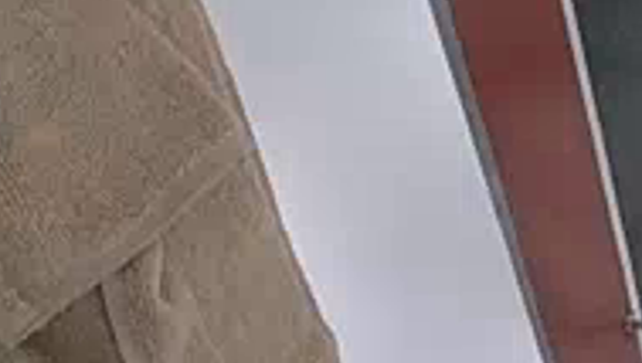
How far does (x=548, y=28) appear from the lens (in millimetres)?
2801

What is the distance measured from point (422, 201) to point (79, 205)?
0.920 ft

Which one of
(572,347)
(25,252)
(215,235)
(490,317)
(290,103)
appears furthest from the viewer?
(572,347)

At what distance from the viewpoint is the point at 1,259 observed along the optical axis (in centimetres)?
22.3

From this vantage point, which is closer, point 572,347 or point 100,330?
point 100,330

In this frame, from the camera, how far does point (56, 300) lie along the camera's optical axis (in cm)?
22.9

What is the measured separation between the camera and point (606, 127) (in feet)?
10.673

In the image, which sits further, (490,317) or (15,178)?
(490,317)

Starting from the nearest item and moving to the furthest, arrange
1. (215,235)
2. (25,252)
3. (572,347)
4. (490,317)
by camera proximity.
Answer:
(25,252) < (215,235) < (490,317) < (572,347)

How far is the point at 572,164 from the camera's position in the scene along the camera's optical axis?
2.928m

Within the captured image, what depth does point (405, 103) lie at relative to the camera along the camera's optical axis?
0.467 m

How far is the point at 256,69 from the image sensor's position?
0.370 meters

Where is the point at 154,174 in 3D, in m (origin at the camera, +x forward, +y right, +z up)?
(0.254, -0.058, 0.002)

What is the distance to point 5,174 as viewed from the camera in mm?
227

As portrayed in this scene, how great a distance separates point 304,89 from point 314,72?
13 mm

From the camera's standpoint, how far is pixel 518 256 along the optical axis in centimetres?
250.7

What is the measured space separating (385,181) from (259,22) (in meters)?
0.129

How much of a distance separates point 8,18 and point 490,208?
387 millimetres

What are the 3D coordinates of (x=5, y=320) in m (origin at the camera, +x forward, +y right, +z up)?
(0.222, -0.100, -0.044)

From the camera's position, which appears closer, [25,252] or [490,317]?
[25,252]

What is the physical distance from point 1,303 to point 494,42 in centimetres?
235.9

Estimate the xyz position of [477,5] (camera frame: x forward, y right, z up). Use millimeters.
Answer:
(2355, 468, 533)

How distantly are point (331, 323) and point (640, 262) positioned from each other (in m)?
3.530
